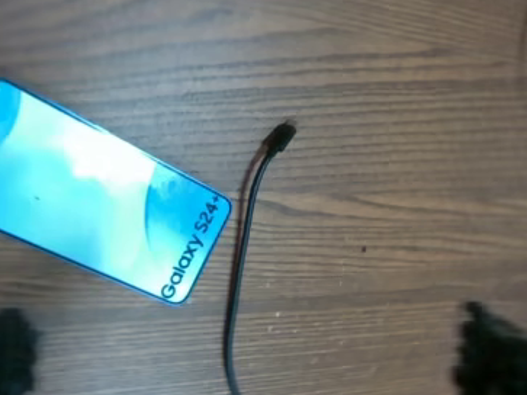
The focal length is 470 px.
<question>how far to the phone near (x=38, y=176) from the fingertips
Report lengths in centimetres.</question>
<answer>20.2 centimetres</answer>
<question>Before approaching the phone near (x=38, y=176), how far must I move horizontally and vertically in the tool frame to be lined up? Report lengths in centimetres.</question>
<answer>left by 11.6 centimetres and down by 4.7 centimetres</answer>
